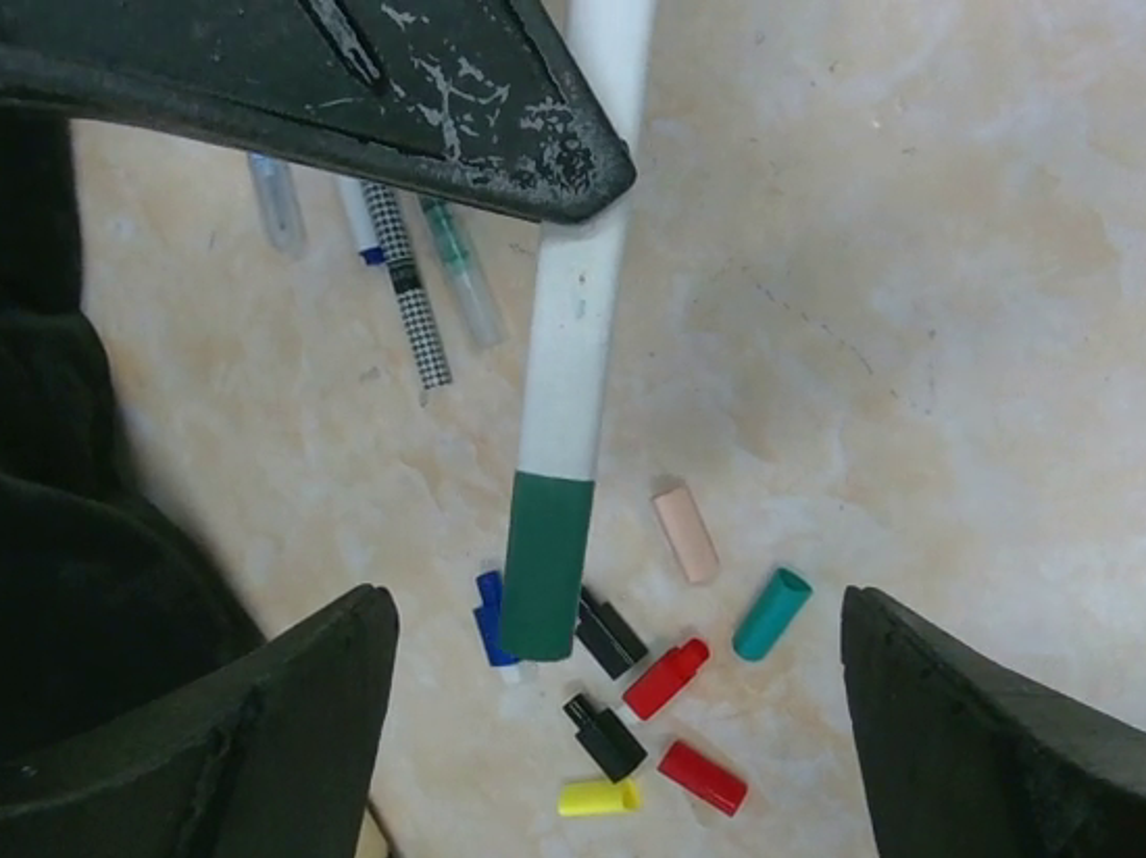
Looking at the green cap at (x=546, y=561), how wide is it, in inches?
0.5 inches.

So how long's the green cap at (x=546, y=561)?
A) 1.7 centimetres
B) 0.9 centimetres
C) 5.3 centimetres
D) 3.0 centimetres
D) 3.0 centimetres

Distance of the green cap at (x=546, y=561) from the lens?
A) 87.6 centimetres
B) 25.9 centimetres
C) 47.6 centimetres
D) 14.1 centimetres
D) 14.1 centimetres

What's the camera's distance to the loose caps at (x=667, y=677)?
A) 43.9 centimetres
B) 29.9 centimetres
B) 29.9 centimetres

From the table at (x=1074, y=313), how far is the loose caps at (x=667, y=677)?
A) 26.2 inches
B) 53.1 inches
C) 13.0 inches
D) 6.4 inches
D) 6.4 inches

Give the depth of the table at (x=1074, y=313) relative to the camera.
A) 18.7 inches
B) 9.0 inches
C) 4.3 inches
B) 9.0 inches

